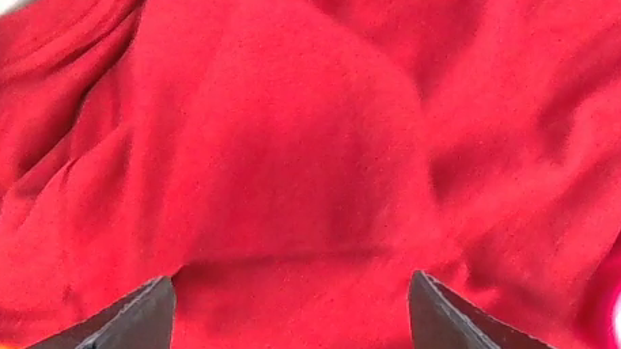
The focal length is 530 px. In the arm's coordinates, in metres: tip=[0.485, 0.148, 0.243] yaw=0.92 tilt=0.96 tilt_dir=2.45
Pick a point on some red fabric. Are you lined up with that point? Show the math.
Red fabric: at (284, 105)
Spot straight below the gripper: (281, 284)
Offset right in the image ≈ 0.001 m
Offset up in the image ≈ 0.068 m
Image right, in the arm's axes = (cos(yaw), sin(yaw)) = (cos(0.92), sin(0.92)) = (0.606, 0.796)
Image up, in the arm's axes = (-sin(yaw), cos(yaw)) = (-0.796, 0.606)
Move = offset right × image right + offset up × image up = 0.001 × (0.606, 0.796) + 0.068 × (-0.796, 0.606) = (-0.054, 0.042) m
Target = tip + move = (0.485, 0.148) + (-0.054, 0.042) = (0.431, 0.190) m
Distance to move = √((-0.054)² + 0.042²) = 0.068 m
Lined up (within 0.02 m)? 0.068 ≥ 0.02, so no
